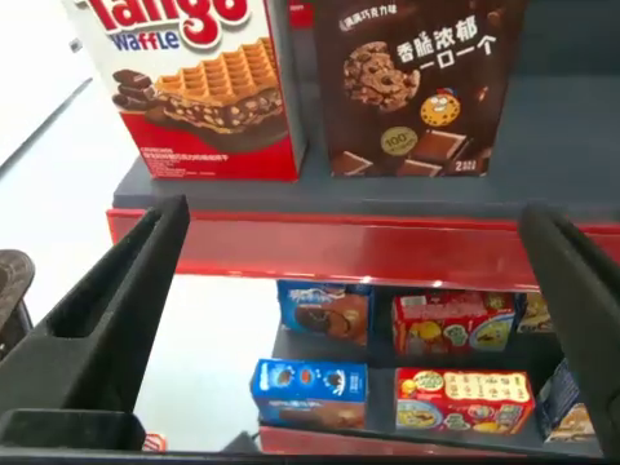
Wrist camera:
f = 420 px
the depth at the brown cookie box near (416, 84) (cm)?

20.2 cm

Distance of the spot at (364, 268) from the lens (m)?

0.243 m

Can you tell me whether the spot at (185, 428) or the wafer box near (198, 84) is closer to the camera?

The wafer box near (198, 84)

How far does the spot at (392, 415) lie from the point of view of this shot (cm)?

51.9 cm

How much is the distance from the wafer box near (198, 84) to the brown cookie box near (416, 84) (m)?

0.108 m

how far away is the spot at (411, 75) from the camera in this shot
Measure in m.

0.199 m

